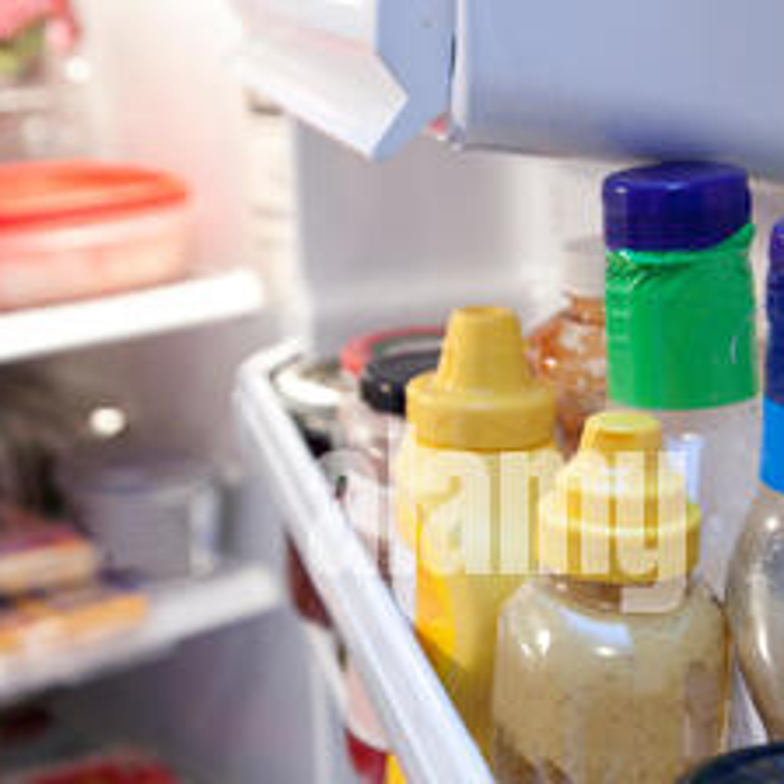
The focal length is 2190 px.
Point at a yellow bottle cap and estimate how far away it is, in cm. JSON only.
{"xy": [621, 509], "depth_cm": 56.4}
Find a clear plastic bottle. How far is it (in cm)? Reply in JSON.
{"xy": [610, 680], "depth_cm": 57.8}
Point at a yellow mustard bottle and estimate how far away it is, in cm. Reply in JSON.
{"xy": [463, 561], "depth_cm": 64.5}
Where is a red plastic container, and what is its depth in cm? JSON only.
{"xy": [43, 232], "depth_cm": 114.3}
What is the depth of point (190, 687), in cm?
146.7
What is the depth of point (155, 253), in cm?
119.7
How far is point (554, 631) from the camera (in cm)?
58.3
